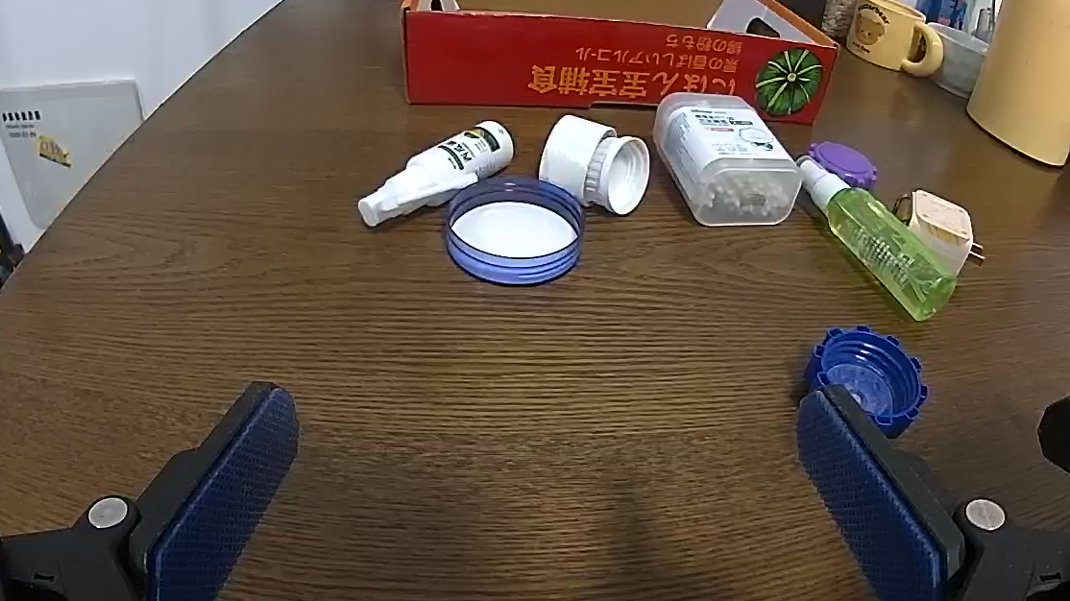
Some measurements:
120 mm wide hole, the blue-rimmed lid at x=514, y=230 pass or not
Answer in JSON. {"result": true}
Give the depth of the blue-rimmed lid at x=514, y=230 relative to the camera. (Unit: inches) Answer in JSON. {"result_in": 11.5}
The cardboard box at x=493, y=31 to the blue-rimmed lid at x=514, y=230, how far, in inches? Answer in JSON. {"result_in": 6.1}
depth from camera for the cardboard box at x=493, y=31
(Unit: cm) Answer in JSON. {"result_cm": 37.7}
